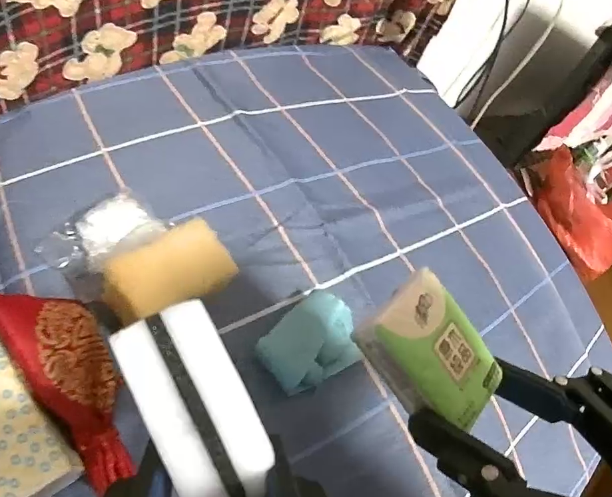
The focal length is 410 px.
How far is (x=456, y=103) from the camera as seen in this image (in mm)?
811

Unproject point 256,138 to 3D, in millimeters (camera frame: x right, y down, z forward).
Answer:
(-41, -101, 358)

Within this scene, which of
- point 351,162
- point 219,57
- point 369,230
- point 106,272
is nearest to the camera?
point 106,272

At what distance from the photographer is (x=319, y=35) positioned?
49.4cm

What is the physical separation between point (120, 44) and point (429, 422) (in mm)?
409

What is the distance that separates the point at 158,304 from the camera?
0.188 m

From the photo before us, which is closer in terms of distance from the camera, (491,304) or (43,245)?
(43,245)

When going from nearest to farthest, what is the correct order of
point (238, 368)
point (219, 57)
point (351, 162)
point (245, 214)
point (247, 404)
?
1. point (247, 404)
2. point (238, 368)
3. point (245, 214)
4. point (351, 162)
5. point (219, 57)

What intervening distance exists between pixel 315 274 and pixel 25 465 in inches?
8.80

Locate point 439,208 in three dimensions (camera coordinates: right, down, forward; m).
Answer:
(0.133, -0.044, 0.388)

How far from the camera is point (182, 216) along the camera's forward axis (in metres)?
0.286

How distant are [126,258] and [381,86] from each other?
0.412 metres

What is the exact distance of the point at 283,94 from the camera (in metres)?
0.412

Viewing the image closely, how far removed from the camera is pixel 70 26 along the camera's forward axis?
290 millimetres

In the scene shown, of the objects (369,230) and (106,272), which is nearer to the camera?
(106,272)

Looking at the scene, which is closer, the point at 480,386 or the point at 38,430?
the point at 38,430

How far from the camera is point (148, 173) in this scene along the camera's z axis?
0.988 feet

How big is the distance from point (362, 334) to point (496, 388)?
0.279ft

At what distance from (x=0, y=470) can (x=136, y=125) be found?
29.5cm

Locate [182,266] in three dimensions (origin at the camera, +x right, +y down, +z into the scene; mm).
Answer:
(-64, 8, 203)

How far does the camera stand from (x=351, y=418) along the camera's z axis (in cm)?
24.5

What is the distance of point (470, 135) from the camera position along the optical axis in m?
0.496

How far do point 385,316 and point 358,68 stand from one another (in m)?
0.426
